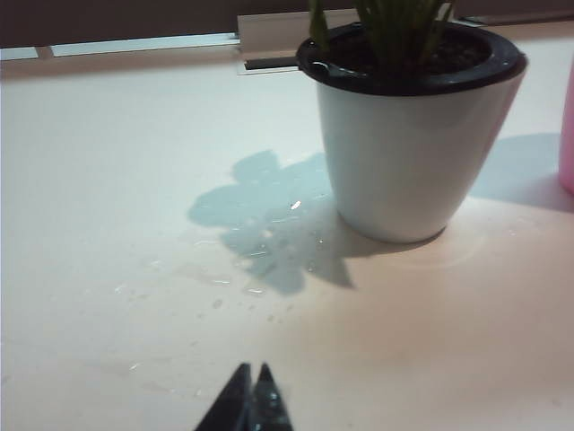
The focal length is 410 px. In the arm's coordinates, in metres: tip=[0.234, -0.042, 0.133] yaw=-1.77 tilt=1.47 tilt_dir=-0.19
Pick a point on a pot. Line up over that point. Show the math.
Pot: pixel (407, 141)
Spot straight below the gripper: below the image
Gap right in the image ≈ 0.070 m
Gap up in the image ≈ 0.158 m
Image right, in the arm's axes = (cos(yaw), sin(yaw)) = (cos(-1.77), sin(-1.77)) = (-0.198, -0.980)
Image up, in the arm's axes = (-sin(yaw), cos(yaw)) = (0.980, -0.198)
Move = gap right · image right + gap up · image up = 0.070 · (-0.198, -0.980) + 0.158 · (0.980, -0.198) = (0.141, -0.100) m
Target = tip + move = (0.234, -0.042) + (0.141, -0.100) = (0.375, -0.142) m
Distance to move = √(0.141² + (-0.100)²) = 0.173 m
Already lined up (within 0.02 m)? 0.173 ≥ 0.02, so no
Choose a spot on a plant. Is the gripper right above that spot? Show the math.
Plant: pixel (404, 29)
Spot straight below the gripper: below the image
Gap right in the image ≈ 0.069 m
Gap up in the image ≈ 0.193 m
Image right, in the arm's axes = (cos(yaw), sin(yaw)) = (cos(-1.77), sin(-1.77)) = (-0.198, -0.980)
Image up, in the arm's axes = (-sin(yaw), cos(yaw)) = (0.980, -0.198)
Move = gap right · image right + gap up · image up = 0.069 · (-0.198, -0.980) + 0.193 · (0.980, -0.198) = (0.175, -0.106) m
Target = tip + move = (0.234, -0.042) + (0.175, -0.106) = (0.409, -0.148) m
Distance to move = √(0.175² + (-0.106)²) = 0.205 m
Lined up (within 0.02 m)? 0.205 ≥ 0.02, so no
